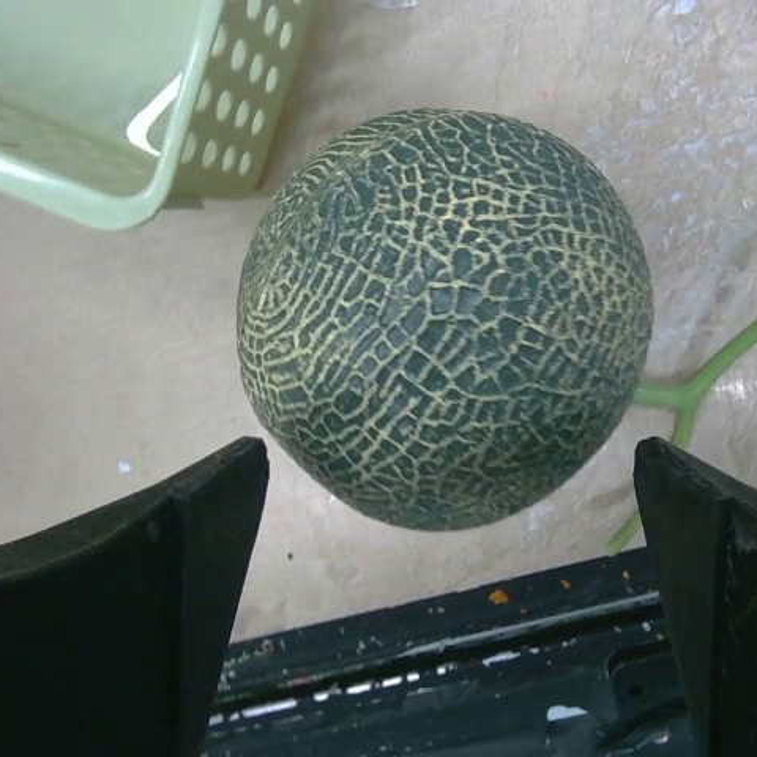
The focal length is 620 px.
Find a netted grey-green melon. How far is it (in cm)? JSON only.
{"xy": [447, 290], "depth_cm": 11.6}
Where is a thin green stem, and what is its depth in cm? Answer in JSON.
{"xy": [685, 398], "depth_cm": 25.1}
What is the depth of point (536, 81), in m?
0.227
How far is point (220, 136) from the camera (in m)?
0.183
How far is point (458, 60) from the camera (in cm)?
22.8
